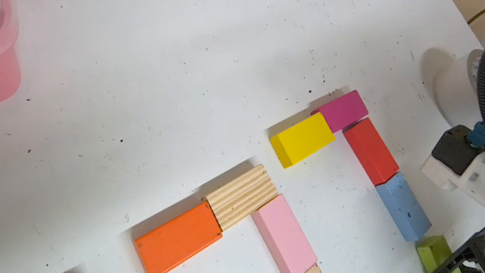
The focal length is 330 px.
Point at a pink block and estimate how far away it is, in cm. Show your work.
Pixel: (276, 222)
Opposite edges: (268, 247), (301, 230)
Size in the image = sqrt((301 - 268)^2 + (247 - 230)^2) = 37 px
Actual size: about 3.1 cm
Distance = focal length * actual size / size in the image = 330 * 3.1 / 37 = 27.6 cm
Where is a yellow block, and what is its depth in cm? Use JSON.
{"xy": [309, 136], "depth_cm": 31.4}
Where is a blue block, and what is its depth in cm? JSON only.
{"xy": [411, 220], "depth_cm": 33.4}
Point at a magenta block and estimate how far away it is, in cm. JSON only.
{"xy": [342, 111], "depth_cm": 34.1}
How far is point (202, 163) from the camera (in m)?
0.281
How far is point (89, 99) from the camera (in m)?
0.262
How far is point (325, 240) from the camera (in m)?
0.302
